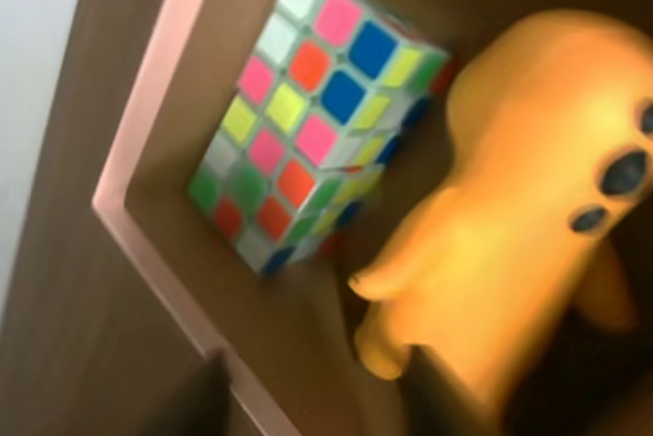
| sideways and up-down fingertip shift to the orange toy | 7.0 centimetres to the right / 4.0 centimetres up |
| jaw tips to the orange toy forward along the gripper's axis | 5.3 centimetres |
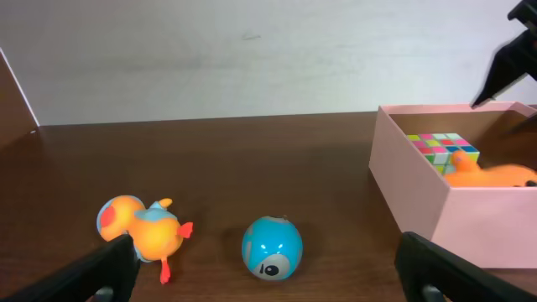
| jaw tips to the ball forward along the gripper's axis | 11.4 centimetres |
